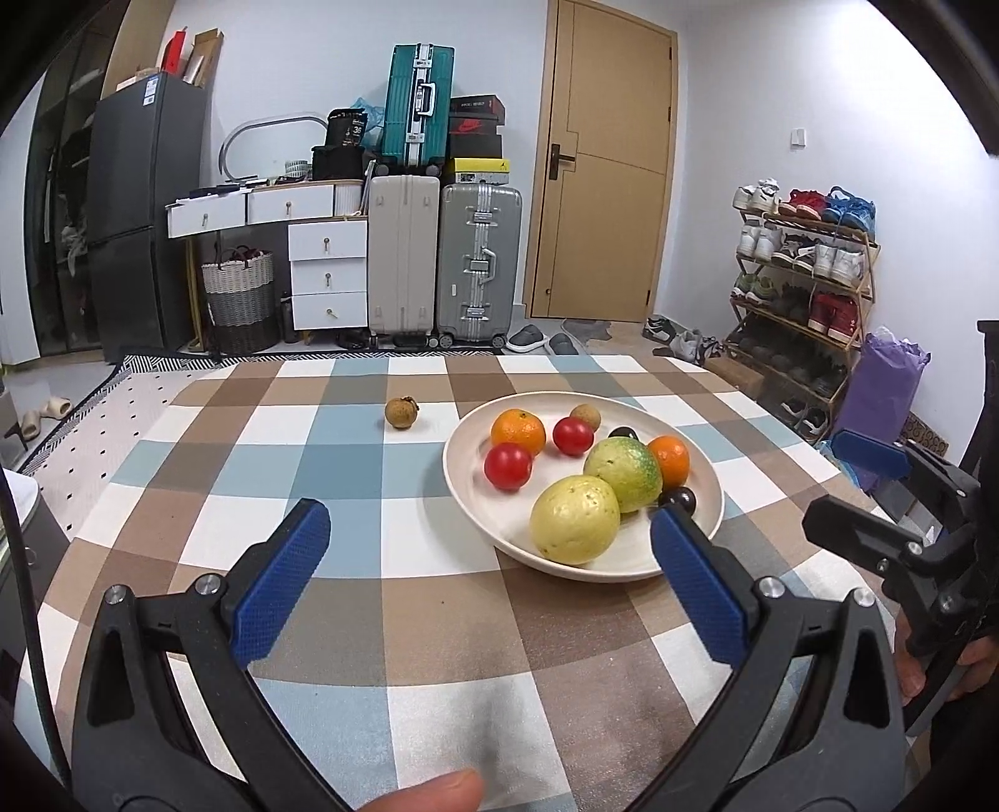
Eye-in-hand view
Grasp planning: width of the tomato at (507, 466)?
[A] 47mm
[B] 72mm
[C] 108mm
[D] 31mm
[D]

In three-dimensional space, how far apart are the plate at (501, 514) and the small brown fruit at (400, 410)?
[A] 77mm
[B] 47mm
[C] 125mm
[C]

